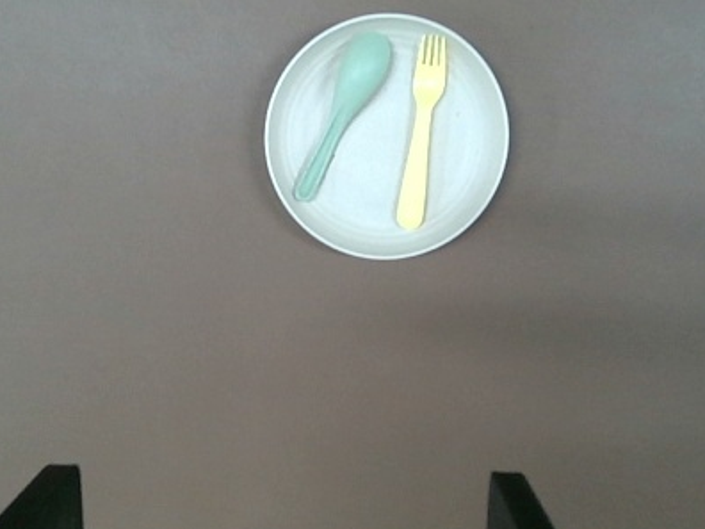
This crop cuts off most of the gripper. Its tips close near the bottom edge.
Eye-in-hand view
the spoon left or right of hand: right
the plate at pixel column 349, row 216 left or right of hand: right
the plate at pixel column 349, row 216 along-axis offset from fingertips (inches): 17.3
the spoon depth along approach from the fingertips (inches): 15.9
